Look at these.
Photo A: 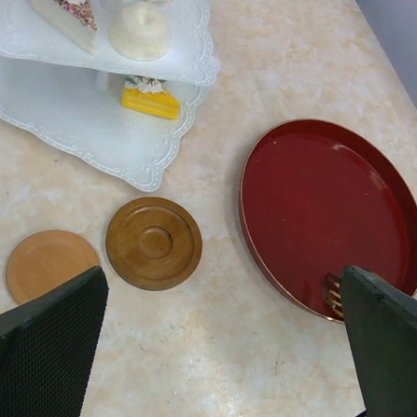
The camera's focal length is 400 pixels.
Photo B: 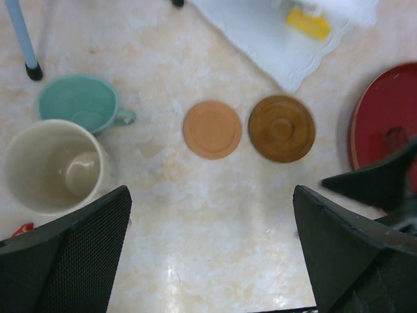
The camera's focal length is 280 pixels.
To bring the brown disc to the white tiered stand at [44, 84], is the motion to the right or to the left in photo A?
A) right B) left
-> B
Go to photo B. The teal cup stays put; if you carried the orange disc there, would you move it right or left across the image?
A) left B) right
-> A
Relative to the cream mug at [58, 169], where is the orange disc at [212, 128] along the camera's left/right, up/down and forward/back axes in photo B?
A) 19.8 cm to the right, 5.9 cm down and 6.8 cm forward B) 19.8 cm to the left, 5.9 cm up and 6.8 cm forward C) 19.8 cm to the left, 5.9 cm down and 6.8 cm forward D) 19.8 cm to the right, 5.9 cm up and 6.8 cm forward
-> D
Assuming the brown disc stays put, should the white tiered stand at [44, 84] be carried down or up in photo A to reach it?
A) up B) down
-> B
